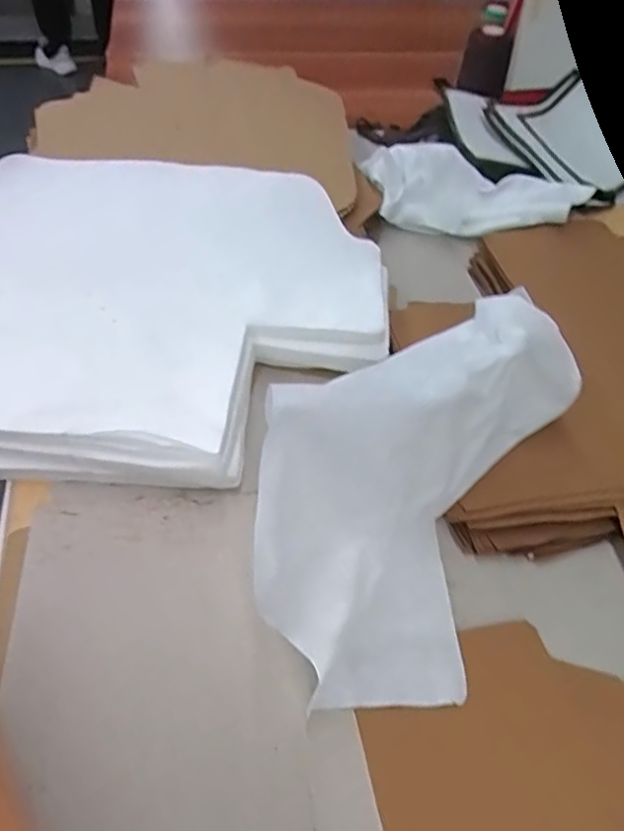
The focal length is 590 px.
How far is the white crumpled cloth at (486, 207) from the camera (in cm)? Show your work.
Endpoints: (358, 167), (593, 192)
Actual size ≈ 25.7 cm
Size in pixels = √((593 − 358)² + (192 − 167)²) = 236 px
Distance = focal length × actual size / size in pixels = 590 × 25.7 / 236 = 64.2 cm
